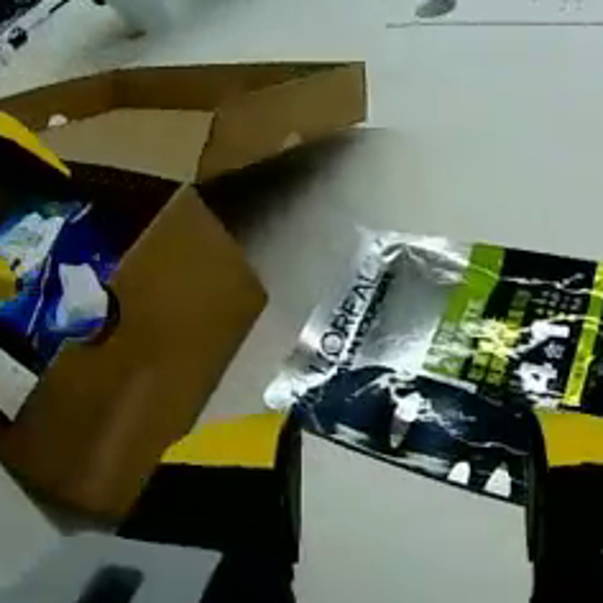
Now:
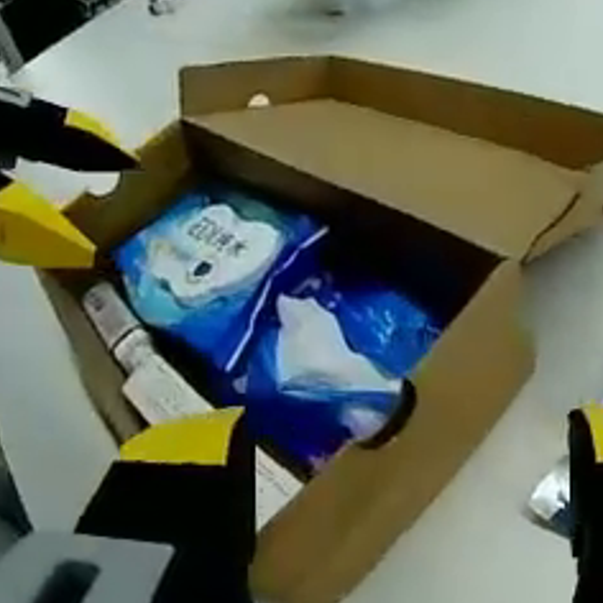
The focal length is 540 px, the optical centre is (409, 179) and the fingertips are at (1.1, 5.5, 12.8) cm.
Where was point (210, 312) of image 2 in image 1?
[18, 294]
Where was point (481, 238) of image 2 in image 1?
[171, 174]
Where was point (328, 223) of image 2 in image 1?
[93, 201]
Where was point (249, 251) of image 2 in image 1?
[44, 240]
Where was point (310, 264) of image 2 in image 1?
[84, 238]
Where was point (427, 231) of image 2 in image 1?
[146, 180]
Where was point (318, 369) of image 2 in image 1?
[77, 309]
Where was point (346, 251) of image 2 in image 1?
[109, 221]
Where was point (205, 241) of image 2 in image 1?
[19, 243]
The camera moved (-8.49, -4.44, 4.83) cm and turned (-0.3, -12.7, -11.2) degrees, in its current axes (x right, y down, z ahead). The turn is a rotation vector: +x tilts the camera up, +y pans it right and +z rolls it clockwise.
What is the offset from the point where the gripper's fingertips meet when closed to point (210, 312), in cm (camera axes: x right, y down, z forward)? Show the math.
In image 1: (18, 294)
Lens distortion: large, but it mostly cancels out here
Without the rotation = (18, 294) rotated by (0.3, 12.7, 11.2) degrees = (165, 219)
Parallax in y = 219 − 312 = -93 px
Pixels from centre = 219 − 179 = 40 px
Depth = (focal length × move down − pixels from centre × move ahead) / parallax = (540 × (-4.44) − 40 × 4.83) / (-93) = (-2397.6 − 193.2) / (-93) = -2590.8 / (-93) = 27.9 cm
Right of the camera ≈ -11.0 cm
Down from the camera ≈ 7.4 cm
From the fingertips = (right, down, depth) − fingertips = (-11.0, 7.4, 27.9) − (1.1, 5.5, 12.8) = (-12.1, 1.9, 15.1) cm
Between the fingers? no
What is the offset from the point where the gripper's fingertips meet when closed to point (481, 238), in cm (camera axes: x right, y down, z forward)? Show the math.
In image 1: (171, 174)
Lens distortion: too large to triangulate
Depth by eye ≈ 21.4 cm
Right of the camera = (x − centre x) × depth / focal length = (481 − 409) × 21.4 / 540 = 2.9 cm
Down from the camera = (y − centre y) × depth / focal length = (238 − 179) × 21.4 / 540 = 2.3 cm
From the fingertips = (right, down, depth) − fingertips = (2.9, 2.3, 21.4) − (1.1, 5.5, 12.8) = (1.8, -3.2, 8.6) cm
Between the fingers? no
